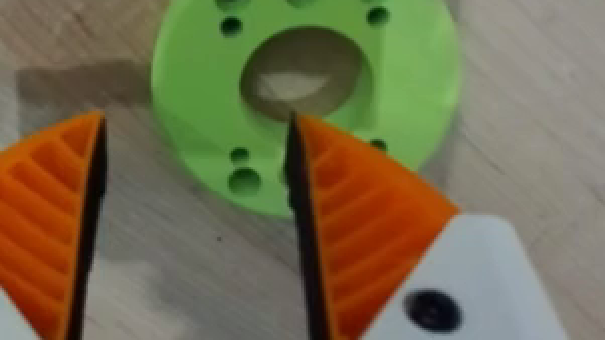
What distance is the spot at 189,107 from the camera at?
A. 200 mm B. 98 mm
A.
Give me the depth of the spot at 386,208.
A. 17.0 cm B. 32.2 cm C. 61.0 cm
A.
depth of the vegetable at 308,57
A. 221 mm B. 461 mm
A.
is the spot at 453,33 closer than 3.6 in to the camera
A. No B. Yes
A.
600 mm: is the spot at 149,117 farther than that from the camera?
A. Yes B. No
B.
